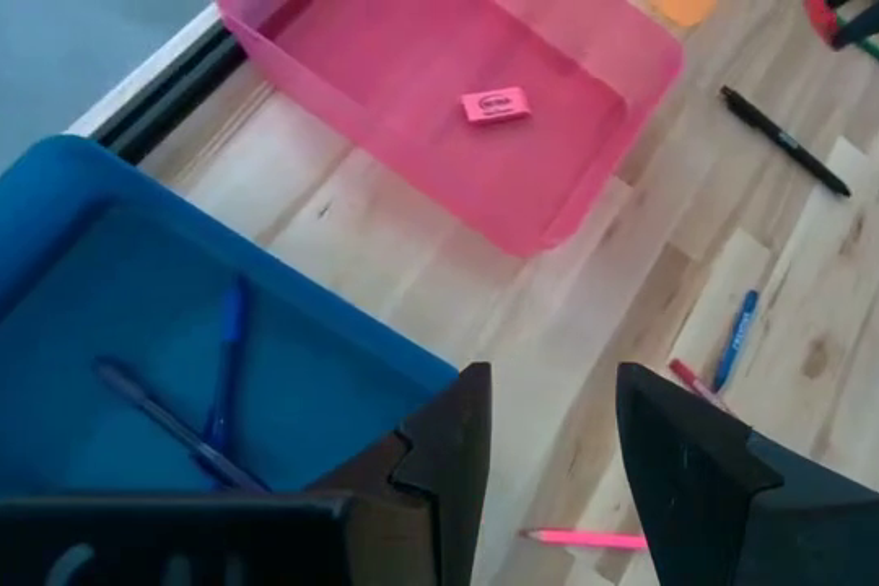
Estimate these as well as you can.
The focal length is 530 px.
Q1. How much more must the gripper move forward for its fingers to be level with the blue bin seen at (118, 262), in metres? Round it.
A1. 0.20 m

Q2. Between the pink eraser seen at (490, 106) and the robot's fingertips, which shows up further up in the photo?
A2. the pink eraser seen at (490, 106)

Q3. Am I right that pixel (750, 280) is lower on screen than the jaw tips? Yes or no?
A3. no

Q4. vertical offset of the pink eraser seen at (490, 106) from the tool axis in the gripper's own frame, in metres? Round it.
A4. up by 0.06 m

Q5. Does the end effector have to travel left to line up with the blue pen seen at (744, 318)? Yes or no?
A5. no

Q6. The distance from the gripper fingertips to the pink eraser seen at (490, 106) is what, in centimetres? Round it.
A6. 33 cm

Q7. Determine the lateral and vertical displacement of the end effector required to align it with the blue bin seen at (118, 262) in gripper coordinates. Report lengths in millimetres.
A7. left by 249 mm; down by 32 mm

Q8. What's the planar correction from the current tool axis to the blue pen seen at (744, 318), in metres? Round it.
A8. right by 0.17 m; down by 0.10 m

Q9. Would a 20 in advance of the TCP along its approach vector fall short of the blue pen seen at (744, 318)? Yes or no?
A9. no

